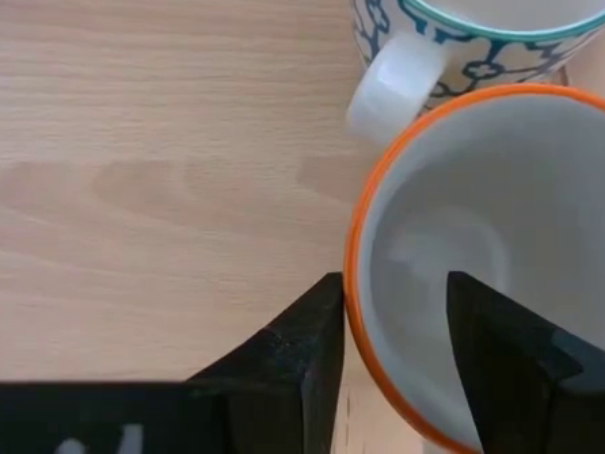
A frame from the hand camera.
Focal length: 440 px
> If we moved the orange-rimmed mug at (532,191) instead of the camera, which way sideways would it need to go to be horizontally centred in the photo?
left
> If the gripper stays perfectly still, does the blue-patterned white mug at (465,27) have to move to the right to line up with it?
nope
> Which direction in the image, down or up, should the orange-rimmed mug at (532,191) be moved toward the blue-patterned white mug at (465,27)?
up
